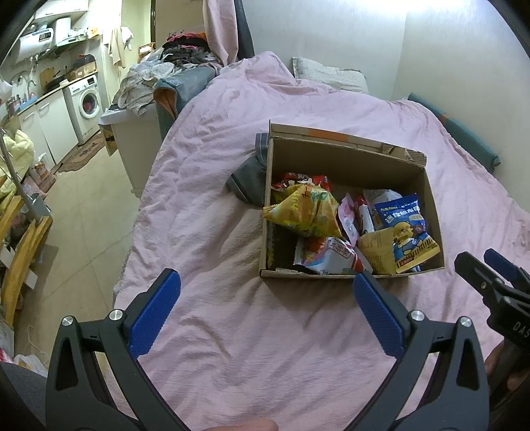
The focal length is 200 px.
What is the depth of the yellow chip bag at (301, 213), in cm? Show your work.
Real size ≈ 5.9 cm
Edges: (301, 234), (303, 184)
Size in the image = √((303 - 301)² + (234 - 184)²) = 50 px
Distance = focal length · real size / size in the image = 200 · 5.9 / 50 = 23.6 cm
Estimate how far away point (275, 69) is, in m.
0.854
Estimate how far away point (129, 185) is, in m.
1.142
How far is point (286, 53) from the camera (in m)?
1.235
